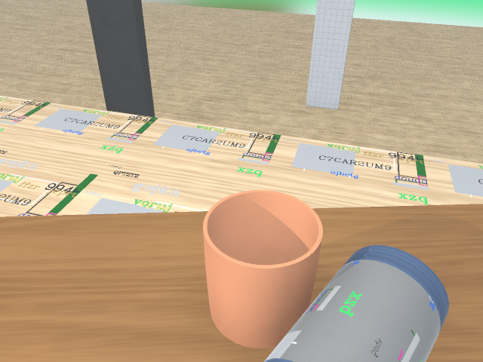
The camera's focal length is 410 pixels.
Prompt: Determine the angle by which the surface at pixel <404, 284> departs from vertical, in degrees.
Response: 75

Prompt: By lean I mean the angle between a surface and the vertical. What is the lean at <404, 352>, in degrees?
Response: 45

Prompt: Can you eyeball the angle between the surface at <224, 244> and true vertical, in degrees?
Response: 1

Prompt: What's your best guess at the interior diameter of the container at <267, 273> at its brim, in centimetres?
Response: 6.2

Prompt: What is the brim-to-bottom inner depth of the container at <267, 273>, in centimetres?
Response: 6.5

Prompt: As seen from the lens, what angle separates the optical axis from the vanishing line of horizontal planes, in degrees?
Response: 34

